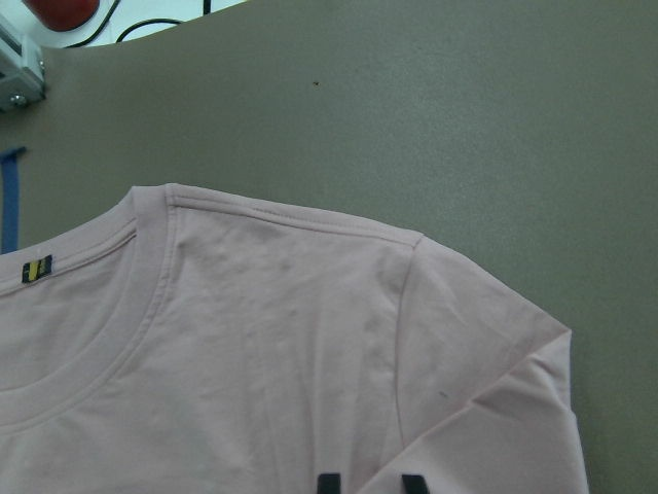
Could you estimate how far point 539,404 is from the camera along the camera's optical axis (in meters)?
0.189

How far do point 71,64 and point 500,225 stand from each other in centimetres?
27.1

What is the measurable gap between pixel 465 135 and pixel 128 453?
0.217m

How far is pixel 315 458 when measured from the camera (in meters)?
0.195

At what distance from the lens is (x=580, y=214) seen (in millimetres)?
215

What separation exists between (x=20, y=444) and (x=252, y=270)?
0.434 ft

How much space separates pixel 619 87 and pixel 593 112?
0.77 inches

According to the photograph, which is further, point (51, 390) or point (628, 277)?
point (51, 390)

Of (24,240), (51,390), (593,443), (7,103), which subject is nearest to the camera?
(593,443)

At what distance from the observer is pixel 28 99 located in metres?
0.285

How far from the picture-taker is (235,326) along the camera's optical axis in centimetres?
22.1

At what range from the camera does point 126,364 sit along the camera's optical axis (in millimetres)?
223

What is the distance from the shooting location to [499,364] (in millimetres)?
197

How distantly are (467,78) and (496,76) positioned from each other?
0.015m

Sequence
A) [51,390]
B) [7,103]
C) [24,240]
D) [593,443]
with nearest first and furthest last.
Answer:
1. [593,443]
2. [51,390]
3. [24,240]
4. [7,103]

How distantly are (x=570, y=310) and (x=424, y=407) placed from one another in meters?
0.074

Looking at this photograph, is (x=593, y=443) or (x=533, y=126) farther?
(x=533, y=126)

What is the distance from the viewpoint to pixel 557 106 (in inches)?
9.31

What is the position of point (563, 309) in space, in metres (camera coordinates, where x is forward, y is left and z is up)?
(0.202, -0.099, -0.027)

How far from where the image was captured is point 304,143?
253 millimetres

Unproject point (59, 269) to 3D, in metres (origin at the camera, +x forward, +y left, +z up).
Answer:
(0.248, 0.142, -0.012)

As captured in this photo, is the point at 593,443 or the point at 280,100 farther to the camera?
the point at 280,100

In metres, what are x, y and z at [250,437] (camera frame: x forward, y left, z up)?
(0.202, 0.034, -0.082)
